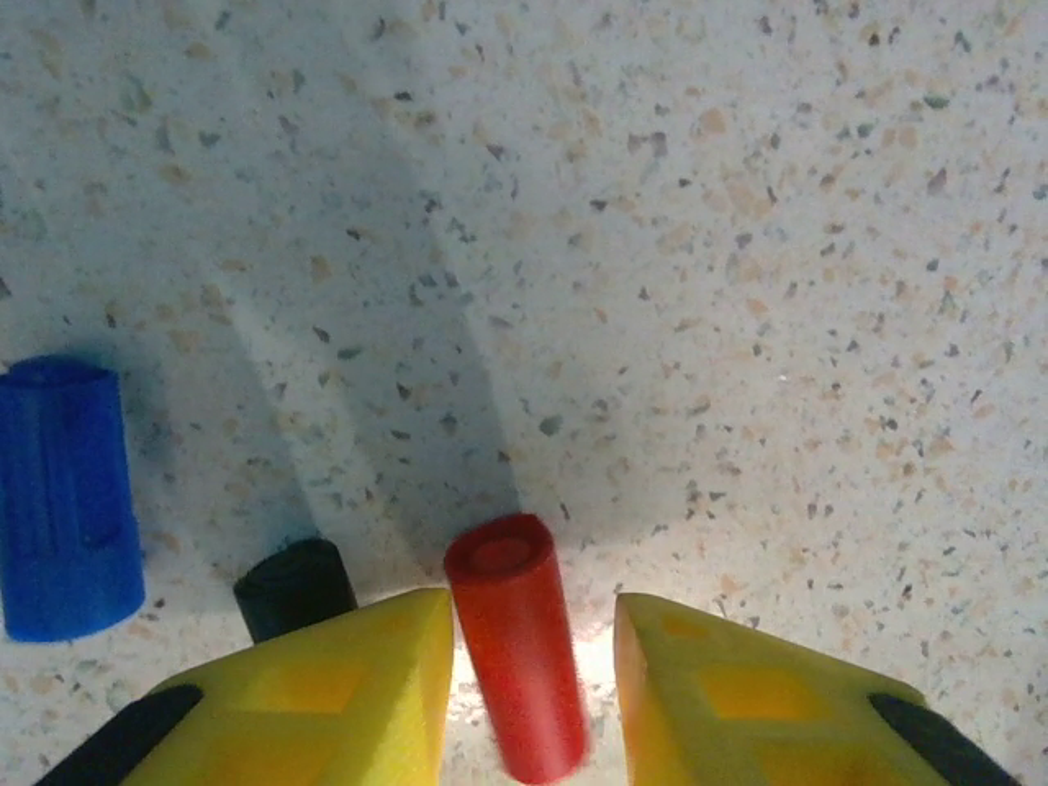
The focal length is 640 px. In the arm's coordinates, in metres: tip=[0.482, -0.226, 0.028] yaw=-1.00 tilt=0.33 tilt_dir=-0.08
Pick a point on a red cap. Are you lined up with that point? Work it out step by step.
Red cap: pixel (516, 645)
Where the gripper would land: (532, 626)
Error right in the image ≈ -0.003 m
Error up in the image ≈ -0.001 m
Image right, in the arm's axes = (cos(yaw), sin(yaw)) = (cos(-1.00), sin(-1.00)) = (0.540, -0.841)
Image up, in the arm's axes = (-sin(yaw), cos(yaw)) = (0.841, 0.540)
Move = error right × image right + error up × image up = -0.003 × (0.540, -0.841) + (-0.001) × (0.841, 0.540) = (-0.002, 0.002) m
New position = tip + move = (0.482, -0.226) + (-0.002, 0.002) = (0.480, -0.224) m
Distance to move = √((-0.002)² + 0.002²) = 0.003 m
Lined up (within 0.02 m)? 0.003 < 0.02, so yes
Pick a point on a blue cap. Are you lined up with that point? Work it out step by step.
Blue cap: pixel (63, 496)
Where the gripper would land: (532, 626)
Error right in the image ≈ -0.059 m
Error up in the image ≈ 0.024 m
Image right, in the arm's axes = (cos(yaw), sin(yaw)) = (cos(-1.00), sin(-1.00)) = (0.540, -0.841)
Image up, in the arm's axes = (-sin(yaw), cos(yaw)) = (0.841, 0.540)
Move = error right × image right + error up × image up = -0.059 × (0.540, -0.841) + 0.024 × (0.841, 0.540) = (-0.012, 0.063) m
New position = tip + move = (0.482, -0.226) + (-0.012, 0.063) = (0.470, -0.163) m
Distance to move = √((-0.012)² + 0.063²) = 0.064 m
Lined up (within 0.02 m)? 0.064 ≥ 0.02, so no
